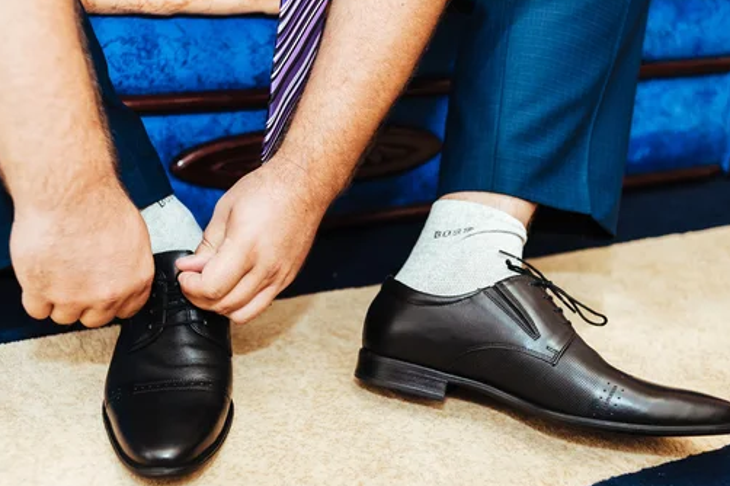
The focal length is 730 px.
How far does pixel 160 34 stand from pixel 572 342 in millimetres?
593

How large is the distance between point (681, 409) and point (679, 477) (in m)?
0.06

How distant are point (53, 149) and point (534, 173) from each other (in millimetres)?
459

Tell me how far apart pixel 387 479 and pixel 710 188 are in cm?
96

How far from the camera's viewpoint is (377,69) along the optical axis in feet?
2.24

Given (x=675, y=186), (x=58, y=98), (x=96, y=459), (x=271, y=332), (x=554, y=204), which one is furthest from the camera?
(x=675, y=186)

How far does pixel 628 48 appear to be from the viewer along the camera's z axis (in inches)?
32.5

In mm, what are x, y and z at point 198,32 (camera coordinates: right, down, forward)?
(-207, -261, 906)

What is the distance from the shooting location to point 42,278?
1.90ft

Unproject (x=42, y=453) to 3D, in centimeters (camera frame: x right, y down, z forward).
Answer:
(-29, 19, 65)

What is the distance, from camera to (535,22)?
74 cm

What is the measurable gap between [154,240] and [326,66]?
26 cm

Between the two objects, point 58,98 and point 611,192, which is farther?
point 611,192

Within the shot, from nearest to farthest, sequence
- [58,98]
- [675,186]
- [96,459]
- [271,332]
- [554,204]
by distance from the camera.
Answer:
[58,98]
[96,459]
[554,204]
[271,332]
[675,186]

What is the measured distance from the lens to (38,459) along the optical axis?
2.12ft

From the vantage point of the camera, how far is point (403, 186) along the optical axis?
1089 mm

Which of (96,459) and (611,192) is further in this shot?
(611,192)

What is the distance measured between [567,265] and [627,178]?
21 cm

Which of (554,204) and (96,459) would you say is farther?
(554,204)

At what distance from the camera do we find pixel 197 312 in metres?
0.72

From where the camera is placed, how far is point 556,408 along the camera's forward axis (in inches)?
27.1

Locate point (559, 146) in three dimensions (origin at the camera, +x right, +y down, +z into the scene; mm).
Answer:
(201, -100, 763)

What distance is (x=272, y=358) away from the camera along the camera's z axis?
85cm
